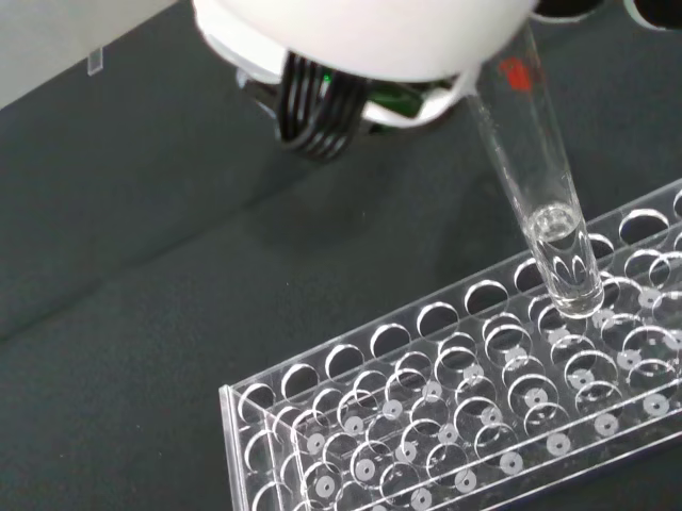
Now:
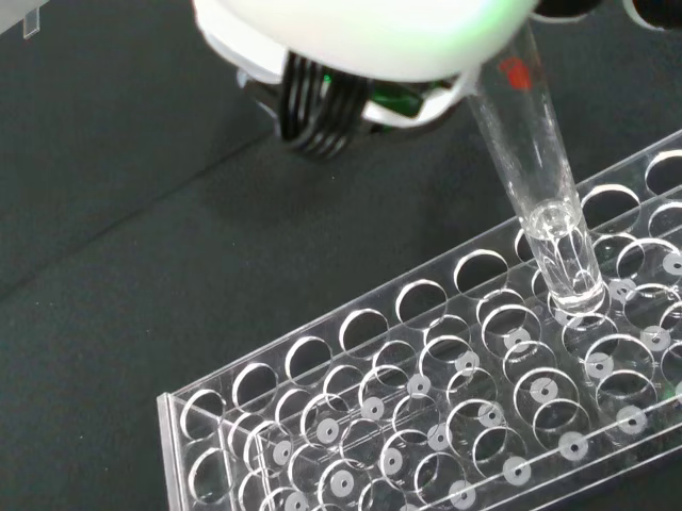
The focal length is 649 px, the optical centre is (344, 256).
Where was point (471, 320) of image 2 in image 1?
[478, 338]
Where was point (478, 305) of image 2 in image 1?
[484, 325]
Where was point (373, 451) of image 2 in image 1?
[392, 444]
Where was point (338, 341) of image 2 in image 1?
[369, 349]
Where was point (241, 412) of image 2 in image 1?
[285, 405]
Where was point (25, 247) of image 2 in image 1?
[89, 261]
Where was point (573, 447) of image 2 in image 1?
[558, 445]
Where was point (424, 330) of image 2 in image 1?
[439, 343]
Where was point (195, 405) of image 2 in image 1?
[248, 397]
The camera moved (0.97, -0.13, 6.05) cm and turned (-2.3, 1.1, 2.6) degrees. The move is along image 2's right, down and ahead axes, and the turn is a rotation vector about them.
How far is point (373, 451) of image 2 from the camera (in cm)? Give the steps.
In image 1: (392, 444)
Lens distortion: small
Corrected for the turn = (392, 444) rotated by (2.3, -1.1, -2.6) degrees = (387, 414)
Disparity in y = 414 - 451 = -37 px
Pixels from centre = 414 - 256 = 158 px
Depth = (focal length * move down - pixels from centre * move ahead) / disparity = (649 * (-0.13) - 158 * 6.05) / (-37) = (-84.37 - 955.9) / (-37) = -1040.27 / (-37) = 28.1 cm
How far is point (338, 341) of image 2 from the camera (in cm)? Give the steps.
In image 1: (369, 349)
Lens distortion: small
Corrected for the turn = (369, 349) rotated by (2.3, -1.1, -2.6) degrees = (360, 322)
Disparity in x = 360 - 338 = 22 px
Pixels from centre = 360 - 344 = 16 px
Depth = (focal length * move right - pixels from centre * move ahead) / disparity = (649 * 0.97 - 16 * 6.05) / 22 = (629.53 - 96.8) / 22 = 532.73 / 22 = 24.2 cm
